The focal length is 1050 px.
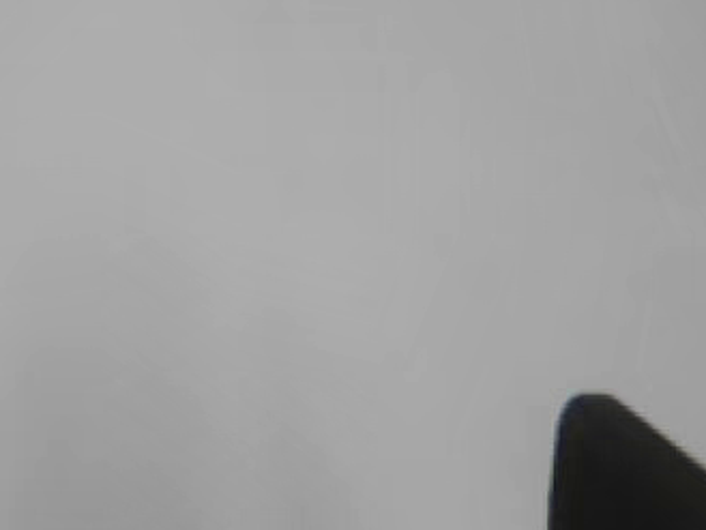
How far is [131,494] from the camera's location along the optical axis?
0.400 metres

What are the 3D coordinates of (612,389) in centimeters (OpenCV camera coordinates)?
(10.0, 4.7, 43.3)

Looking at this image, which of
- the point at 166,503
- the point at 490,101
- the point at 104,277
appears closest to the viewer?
the point at 166,503

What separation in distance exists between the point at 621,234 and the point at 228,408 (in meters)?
0.192

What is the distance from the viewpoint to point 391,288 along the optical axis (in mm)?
465

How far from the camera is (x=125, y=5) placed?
0.601 meters

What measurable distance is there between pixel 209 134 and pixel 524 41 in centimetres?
18.0

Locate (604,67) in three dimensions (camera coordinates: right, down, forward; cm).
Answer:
(13.0, -10.3, 56.1)

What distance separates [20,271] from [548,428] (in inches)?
9.30

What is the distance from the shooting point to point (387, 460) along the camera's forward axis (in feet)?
1.350

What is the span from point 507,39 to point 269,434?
27.3 centimetres

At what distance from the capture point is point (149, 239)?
483 millimetres

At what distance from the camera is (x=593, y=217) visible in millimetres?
492

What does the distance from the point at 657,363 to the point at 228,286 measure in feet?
0.583

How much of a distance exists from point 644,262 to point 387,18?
0.682 ft

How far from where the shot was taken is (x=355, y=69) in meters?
0.562

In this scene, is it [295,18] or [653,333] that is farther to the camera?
[295,18]

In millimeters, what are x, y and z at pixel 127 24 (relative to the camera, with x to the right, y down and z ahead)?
(-129, -138, 589)

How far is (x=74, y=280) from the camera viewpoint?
467 millimetres

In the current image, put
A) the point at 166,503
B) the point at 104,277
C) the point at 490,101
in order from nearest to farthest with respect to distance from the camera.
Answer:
1. the point at 166,503
2. the point at 104,277
3. the point at 490,101

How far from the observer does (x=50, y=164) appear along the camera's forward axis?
0.515 m

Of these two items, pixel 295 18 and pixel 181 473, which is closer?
pixel 181 473
